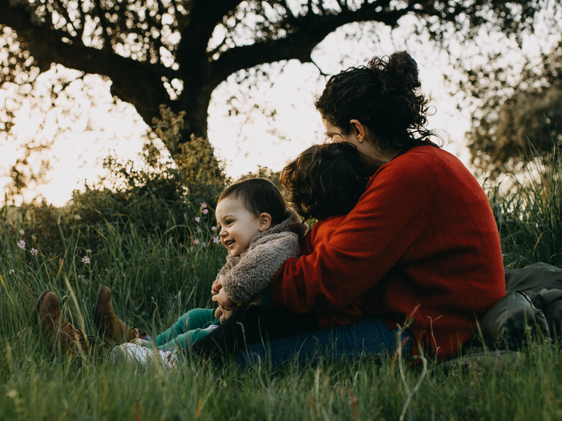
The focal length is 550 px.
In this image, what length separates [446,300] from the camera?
8.19ft

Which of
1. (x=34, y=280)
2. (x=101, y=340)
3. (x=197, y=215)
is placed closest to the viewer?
(x=101, y=340)

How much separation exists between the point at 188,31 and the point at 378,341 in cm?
768

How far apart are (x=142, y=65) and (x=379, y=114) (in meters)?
7.30

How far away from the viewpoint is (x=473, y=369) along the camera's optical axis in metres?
2.07

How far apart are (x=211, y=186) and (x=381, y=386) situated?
152 inches

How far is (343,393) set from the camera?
1.98 m

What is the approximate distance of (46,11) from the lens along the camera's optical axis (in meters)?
7.84

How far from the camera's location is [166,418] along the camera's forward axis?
5.07ft

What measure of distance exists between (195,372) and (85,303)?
2018mm

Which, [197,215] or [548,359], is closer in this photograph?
[548,359]

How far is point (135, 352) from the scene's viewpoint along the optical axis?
2.55 meters

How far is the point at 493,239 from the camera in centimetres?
259

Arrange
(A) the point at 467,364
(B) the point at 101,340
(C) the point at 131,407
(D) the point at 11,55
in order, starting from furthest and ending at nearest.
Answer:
(D) the point at 11,55 → (B) the point at 101,340 → (A) the point at 467,364 → (C) the point at 131,407

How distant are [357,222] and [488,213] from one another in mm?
649

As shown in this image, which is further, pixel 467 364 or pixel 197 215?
pixel 197 215

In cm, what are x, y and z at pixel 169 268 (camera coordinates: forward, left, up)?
(428, 88, -46)

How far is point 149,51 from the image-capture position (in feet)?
30.1

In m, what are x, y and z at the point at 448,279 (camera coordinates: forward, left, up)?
(2.51, -0.75, -0.31)

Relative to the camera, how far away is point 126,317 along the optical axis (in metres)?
3.83

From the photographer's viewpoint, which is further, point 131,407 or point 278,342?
point 278,342

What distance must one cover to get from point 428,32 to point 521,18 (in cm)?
142

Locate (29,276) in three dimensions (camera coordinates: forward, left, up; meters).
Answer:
(3.83, 1.79, -0.47)
